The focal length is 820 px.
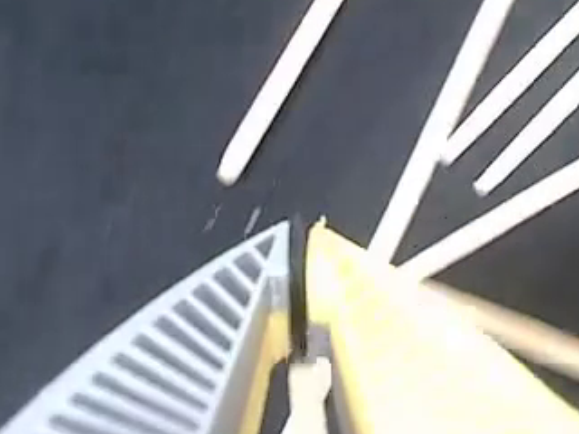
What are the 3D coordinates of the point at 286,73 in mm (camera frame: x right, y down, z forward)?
(-1, -36, 204)

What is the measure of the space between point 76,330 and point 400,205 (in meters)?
0.087

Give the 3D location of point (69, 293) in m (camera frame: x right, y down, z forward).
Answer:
(-0.054, 0.019, 0.212)

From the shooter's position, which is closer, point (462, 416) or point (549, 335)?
point (462, 416)

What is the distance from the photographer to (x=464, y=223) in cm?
20.9

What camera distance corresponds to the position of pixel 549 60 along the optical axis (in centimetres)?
20.5

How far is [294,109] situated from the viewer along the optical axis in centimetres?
20.7

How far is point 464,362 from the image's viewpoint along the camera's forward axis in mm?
102

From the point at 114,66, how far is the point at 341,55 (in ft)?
0.187

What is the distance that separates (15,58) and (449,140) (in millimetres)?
111

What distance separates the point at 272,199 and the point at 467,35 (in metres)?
0.066

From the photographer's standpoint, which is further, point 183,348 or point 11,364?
point 11,364

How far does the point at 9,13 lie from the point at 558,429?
16.9 centimetres

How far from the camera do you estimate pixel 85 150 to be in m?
0.209

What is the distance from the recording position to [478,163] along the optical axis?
0.209 meters

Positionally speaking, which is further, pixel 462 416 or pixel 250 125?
pixel 250 125

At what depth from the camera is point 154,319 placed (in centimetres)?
11.1

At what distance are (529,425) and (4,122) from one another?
15.9 centimetres

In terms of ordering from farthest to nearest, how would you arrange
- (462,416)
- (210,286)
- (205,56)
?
(205,56) → (210,286) → (462,416)

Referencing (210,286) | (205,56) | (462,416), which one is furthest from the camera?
(205,56)

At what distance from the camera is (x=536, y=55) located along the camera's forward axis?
20.4cm

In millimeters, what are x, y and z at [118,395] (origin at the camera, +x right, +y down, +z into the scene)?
(-19, 20, 97)

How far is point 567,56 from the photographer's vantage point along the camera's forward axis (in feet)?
0.676
